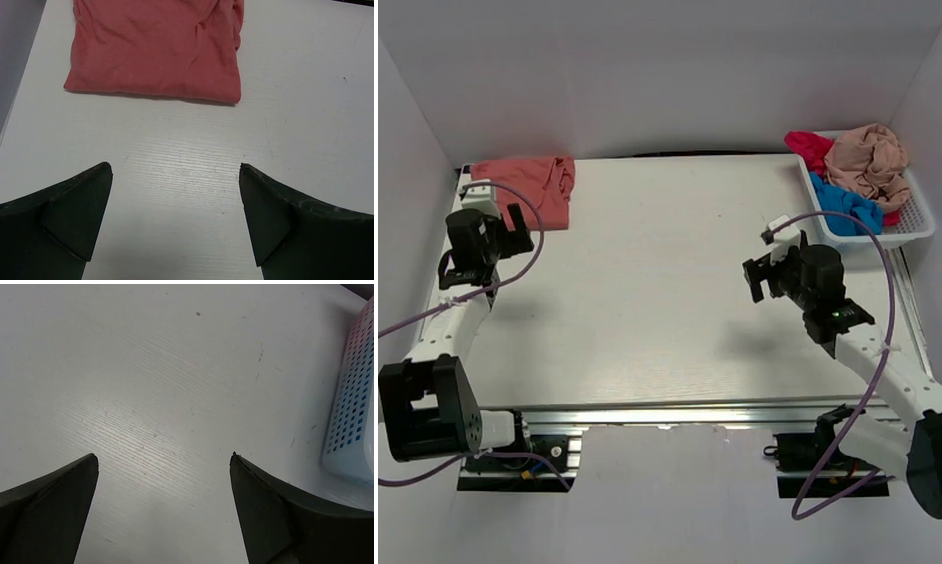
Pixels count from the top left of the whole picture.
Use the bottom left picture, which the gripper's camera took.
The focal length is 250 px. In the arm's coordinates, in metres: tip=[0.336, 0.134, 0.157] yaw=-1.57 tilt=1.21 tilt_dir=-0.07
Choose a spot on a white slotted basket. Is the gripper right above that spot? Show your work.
White slotted basket: at (355, 405)
Going straight down, the gripper lands at: (146, 485)
Error right in the image ≈ 0.237 m
Error up in the image ≈ 0.092 m
Image right, in the arm's axes = (cos(yaw), sin(yaw)) = (cos(-1.57), sin(-1.57)) = (0.001, -1.000)
Image up, in the arm's axes = (-sin(yaw), cos(yaw)) = (1.000, 0.001)
Move = error right * image right + error up * image up = 0.237 * (0.001, -1.000) + 0.092 * (1.000, 0.001) = (0.092, -0.237) m
Goal = tip + move = (0.336, 0.134) + (0.092, -0.237) = (0.428, -0.103) m
Distance to move = sqrt(0.092^2 + (-0.237)^2) = 0.254 m
Lined up (within 0.02 m)? 0.254 >= 0.02, so no
